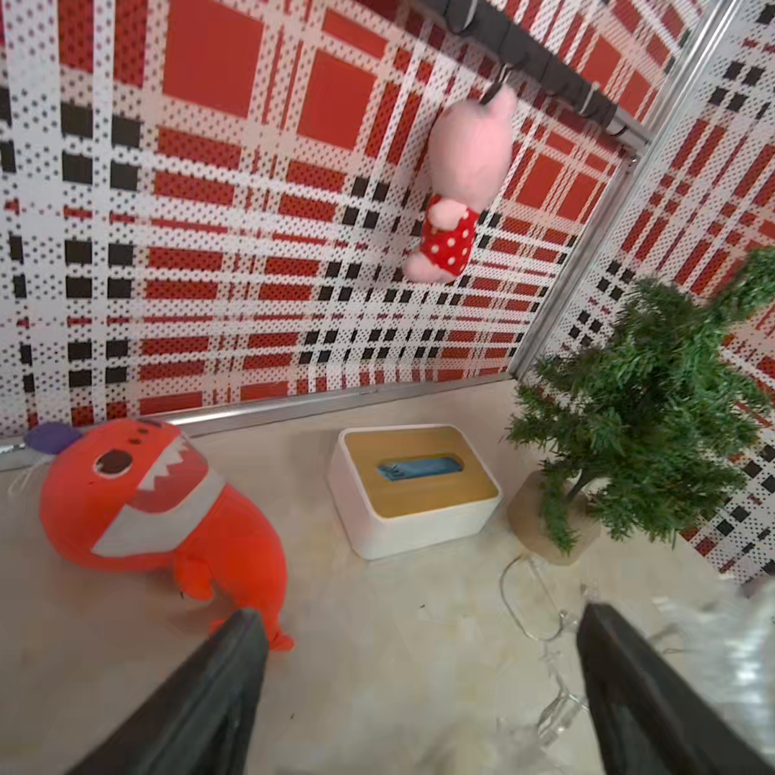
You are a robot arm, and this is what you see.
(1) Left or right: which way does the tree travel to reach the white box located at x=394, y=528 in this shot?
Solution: left
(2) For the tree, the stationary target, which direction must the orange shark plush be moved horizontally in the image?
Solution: right
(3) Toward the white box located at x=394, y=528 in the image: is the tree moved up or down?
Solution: down
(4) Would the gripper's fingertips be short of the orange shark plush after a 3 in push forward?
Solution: yes
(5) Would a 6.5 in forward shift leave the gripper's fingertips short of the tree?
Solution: yes
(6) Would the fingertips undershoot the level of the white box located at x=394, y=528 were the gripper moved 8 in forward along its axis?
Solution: yes
